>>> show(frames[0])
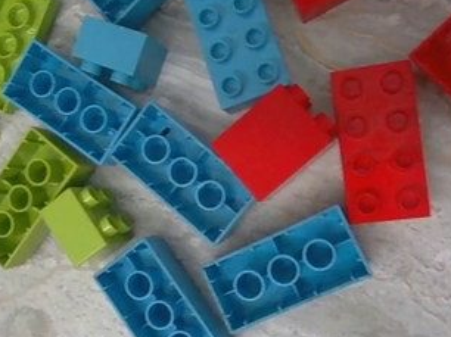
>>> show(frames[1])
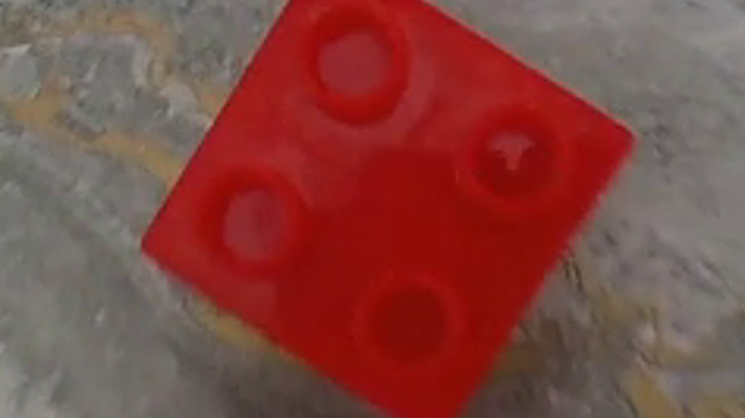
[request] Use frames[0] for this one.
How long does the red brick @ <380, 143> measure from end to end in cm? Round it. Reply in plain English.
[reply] It measures roughly 6 cm.
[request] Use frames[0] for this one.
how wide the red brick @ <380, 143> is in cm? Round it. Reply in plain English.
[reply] Looks like 3 cm.
